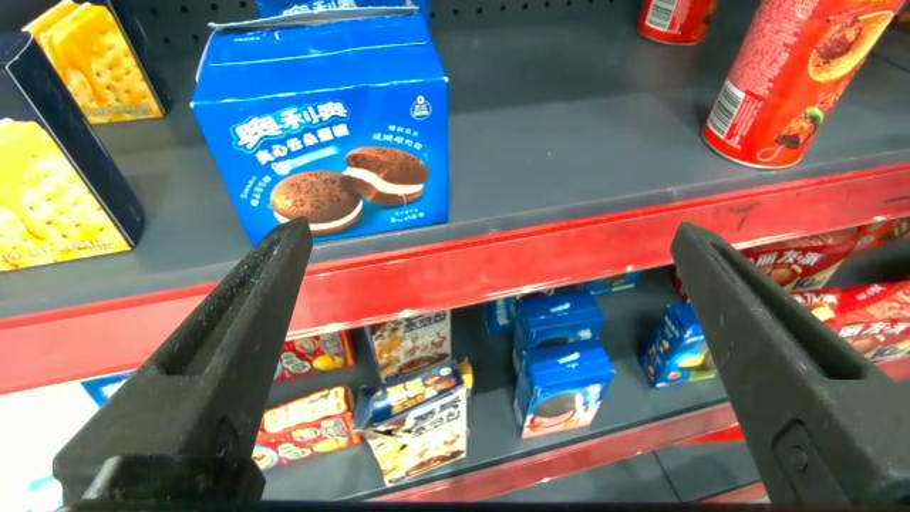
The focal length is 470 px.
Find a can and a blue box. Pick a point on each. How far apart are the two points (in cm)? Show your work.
Can: pixel (811, 36), depth ≈ 25.6 cm
Blue box: pixel (320, 98), depth ≈ 20.3 cm
Gap in the image plane ≈ 26.3 cm
Depth gap = 25.6 − 20.3 = 5.3 cm
Distance = √(gap in the image plane² + depth gap²) = √(26.3² + 5.3²) = 26.8 cm
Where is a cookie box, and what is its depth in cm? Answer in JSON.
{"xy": [307, 425], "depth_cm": 53.5}
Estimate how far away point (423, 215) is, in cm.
26.3
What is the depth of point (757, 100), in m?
0.290
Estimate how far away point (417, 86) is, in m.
0.207
